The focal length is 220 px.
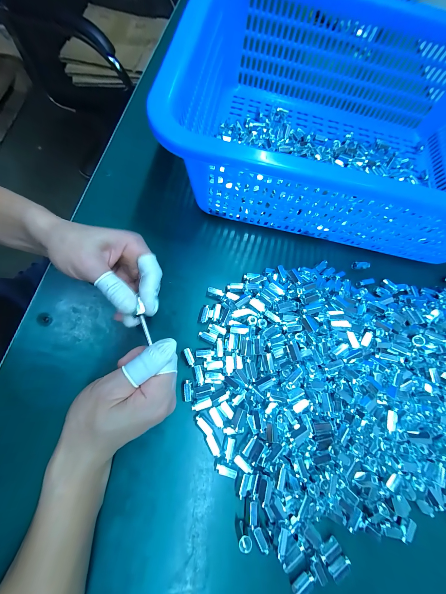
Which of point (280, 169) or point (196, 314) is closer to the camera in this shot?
point (280, 169)

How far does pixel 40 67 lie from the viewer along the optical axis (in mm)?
834

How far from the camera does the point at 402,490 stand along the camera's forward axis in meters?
0.214

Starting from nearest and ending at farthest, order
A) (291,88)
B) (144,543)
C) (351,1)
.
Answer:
(144,543) < (351,1) < (291,88)

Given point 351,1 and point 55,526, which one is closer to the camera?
point 55,526

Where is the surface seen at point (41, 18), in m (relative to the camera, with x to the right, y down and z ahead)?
(-0.511, -0.785, 0.609)

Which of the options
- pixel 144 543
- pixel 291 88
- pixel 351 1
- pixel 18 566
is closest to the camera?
pixel 18 566

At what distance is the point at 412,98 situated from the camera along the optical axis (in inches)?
14.66

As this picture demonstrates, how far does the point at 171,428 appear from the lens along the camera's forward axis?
0.737 feet

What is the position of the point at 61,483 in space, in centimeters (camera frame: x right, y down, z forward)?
(-11.7, 13.5, 15.6)

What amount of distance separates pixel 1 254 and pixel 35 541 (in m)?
1.337

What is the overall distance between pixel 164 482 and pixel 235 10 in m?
0.598

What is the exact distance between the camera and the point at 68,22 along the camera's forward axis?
60.1 centimetres

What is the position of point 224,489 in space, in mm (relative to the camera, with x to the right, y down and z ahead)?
(2, 192, 216)

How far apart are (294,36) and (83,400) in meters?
0.552

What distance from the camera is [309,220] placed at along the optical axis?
0.270 m

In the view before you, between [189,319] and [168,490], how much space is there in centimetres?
17.0

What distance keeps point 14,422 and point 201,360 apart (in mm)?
194

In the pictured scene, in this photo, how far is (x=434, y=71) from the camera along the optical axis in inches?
13.47

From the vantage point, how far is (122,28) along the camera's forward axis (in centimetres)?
90.2

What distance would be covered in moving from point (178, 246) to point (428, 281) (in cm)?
37.7

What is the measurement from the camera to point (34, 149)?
4.071 ft
